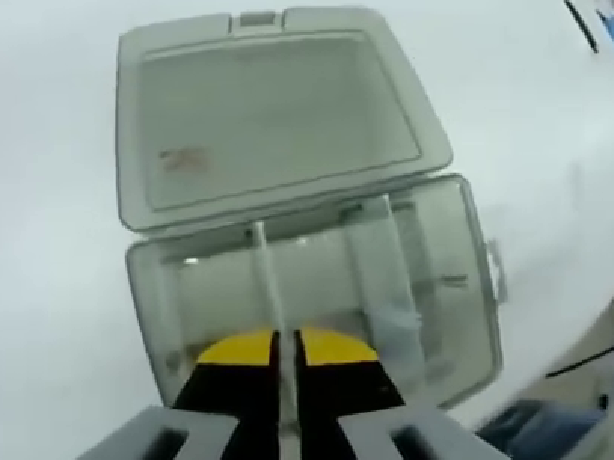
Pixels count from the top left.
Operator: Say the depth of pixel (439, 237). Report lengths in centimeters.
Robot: Approx. 17.4 cm
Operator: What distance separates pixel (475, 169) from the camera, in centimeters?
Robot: Approx. 20.8 cm
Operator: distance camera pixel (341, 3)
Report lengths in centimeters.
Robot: Approx. 20.1 cm
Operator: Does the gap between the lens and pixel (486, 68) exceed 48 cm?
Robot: No
